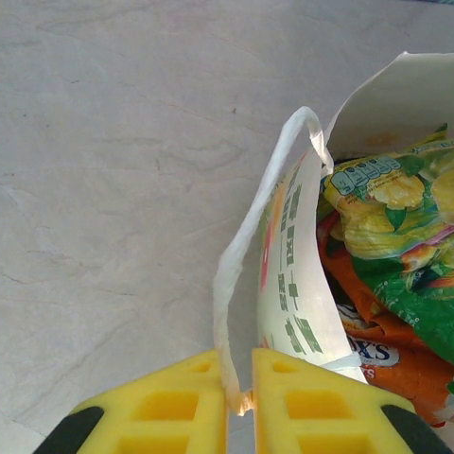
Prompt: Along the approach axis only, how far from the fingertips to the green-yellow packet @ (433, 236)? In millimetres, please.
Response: 89 mm.

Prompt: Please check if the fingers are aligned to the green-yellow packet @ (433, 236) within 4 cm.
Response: No.

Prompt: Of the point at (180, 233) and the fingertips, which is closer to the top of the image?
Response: The point at (180, 233).

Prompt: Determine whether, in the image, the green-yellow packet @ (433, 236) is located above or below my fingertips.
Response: Above.

